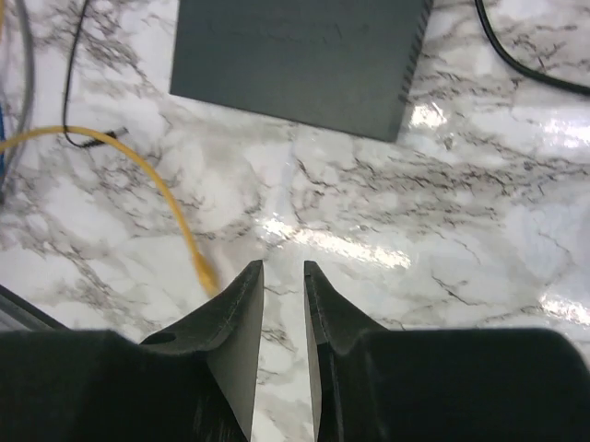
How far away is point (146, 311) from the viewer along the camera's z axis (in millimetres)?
342

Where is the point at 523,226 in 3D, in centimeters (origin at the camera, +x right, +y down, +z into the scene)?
(12.0, 0.2, 19.0)

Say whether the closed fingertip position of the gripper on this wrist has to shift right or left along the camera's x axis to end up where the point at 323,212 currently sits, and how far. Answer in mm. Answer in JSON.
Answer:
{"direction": "right", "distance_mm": 23}

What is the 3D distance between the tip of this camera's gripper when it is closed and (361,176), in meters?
0.101

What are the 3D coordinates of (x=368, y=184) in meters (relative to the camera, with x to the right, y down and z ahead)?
(0.044, -0.024, 0.224)

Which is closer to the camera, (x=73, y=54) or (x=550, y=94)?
(x=550, y=94)

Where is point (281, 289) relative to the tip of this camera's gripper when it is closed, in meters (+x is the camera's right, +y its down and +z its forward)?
(-0.006, 0.029, 0.118)

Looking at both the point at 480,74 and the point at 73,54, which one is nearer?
the point at 480,74

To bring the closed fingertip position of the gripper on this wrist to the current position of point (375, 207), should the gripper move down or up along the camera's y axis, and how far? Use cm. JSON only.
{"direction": "up", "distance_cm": 2.9}

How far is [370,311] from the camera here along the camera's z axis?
23.8cm

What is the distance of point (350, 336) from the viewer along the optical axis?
0.242 feet

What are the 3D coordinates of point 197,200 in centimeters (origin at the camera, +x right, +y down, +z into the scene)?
(-8.0, -1.8, 28.9)

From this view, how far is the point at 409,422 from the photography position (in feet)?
0.095

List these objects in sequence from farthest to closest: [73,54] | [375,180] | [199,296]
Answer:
[73,54], [199,296], [375,180]

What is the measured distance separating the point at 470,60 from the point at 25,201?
46.0cm

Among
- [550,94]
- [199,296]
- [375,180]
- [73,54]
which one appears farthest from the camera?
[73,54]

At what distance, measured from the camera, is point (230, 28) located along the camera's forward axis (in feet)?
0.724

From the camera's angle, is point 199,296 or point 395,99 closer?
point 395,99

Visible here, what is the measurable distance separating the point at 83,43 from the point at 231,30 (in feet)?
0.608

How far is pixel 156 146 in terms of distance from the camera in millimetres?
299

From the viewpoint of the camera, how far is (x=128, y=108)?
0.307 metres

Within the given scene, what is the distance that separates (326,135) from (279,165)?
0.040 m

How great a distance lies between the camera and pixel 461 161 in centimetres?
19.8

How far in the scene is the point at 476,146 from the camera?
0.194m

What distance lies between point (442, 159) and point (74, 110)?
0.333 metres

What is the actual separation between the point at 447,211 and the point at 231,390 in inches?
6.47

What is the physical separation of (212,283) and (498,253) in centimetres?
20.6
